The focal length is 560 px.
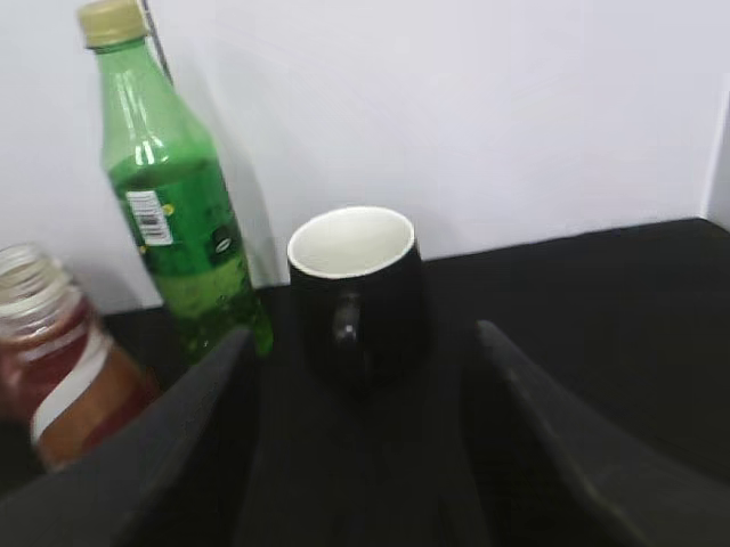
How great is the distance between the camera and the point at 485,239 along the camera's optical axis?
0.54 m

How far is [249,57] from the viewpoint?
42.8 centimetres

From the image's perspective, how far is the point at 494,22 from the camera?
433mm

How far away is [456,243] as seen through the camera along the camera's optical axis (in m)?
0.53

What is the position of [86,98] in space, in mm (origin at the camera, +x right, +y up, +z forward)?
(-217, 119, 435)

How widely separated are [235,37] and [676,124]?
381 millimetres

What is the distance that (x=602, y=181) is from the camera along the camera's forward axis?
517mm

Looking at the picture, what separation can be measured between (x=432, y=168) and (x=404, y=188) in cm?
3.1

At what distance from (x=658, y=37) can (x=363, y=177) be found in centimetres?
26.3

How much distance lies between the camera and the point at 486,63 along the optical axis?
1.472 ft

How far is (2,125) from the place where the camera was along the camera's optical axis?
1.443 feet

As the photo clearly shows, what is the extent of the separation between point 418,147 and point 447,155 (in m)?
0.03

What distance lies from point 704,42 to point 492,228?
0.742ft

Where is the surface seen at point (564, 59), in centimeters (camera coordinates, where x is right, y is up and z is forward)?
(15.8, 15.6, 45.4)

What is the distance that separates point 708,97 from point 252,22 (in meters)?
0.39

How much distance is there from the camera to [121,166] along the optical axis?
31.8cm

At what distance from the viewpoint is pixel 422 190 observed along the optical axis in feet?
1.65

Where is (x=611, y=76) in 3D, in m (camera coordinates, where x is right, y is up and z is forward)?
(0.202, 0.145, 0.465)
